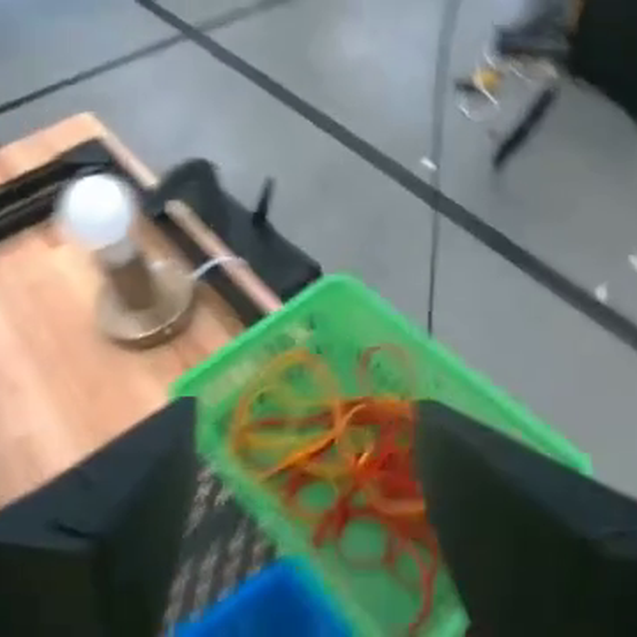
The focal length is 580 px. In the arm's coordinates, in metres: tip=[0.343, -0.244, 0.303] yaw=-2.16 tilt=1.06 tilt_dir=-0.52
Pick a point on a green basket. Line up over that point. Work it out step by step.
Green basket: at (335, 319)
Going straight down, the gripper lands at: (335, 598)
Gap right in the image ~ 0.010 m
Gap up in the image ~ 0.144 m
Image right, in the arm's axes = (cos(yaw), sin(yaw)) = (cos(-2.16), sin(-2.16)) = (-0.556, -0.831)
Image up, in the arm's axes = (-sin(yaw), cos(yaw)) = (0.831, -0.556)
Move = gap right * image right + gap up * image up = 0.010 * (-0.556, -0.831) + 0.144 * (0.831, -0.556) = (0.114, -0.088) m
Target = tip + move = (0.343, -0.244) + (0.114, -0.088) = (0.457, -0.332) m
Length of the move = sqrt(0.114**2 + (-0.088)**2) = 0.144 m
Lined up to begin with (within 0.02 m)? 0.144 >= 0.02, so no
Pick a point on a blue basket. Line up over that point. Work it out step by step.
Blue basket: at (276, 604)
Going straight down, the gripper lands at: (335, 598)
Gap right in the image ~ -0.022 m
Gap up in the image ~ 0.000 m
Image right, in the arm's axes = (cos(yaw), sin(yaw)) = (cos(-2.16), sin(-2.16)) = (-0.556, -0.831)
Image up, in the arm's axes = (-sin(yaw), cos(yaw)) = (0.831, -0.556)
Move = gap right * image right + gap up * image up = -0.022 * (-0.556, -0.831) + 0.000 * (0.831, -0.556) = (0.012, 0.018) m
Target = tip + move = (0.343, -0.244) + (0.012, 0.018) = (0.355, -0.226) m
Length of the move = sqrt(0.012**2 + 0.018**2) = 0.022 m
Lined up to begin with (within 0.02 m)? 0.022 >= 0.02, so no
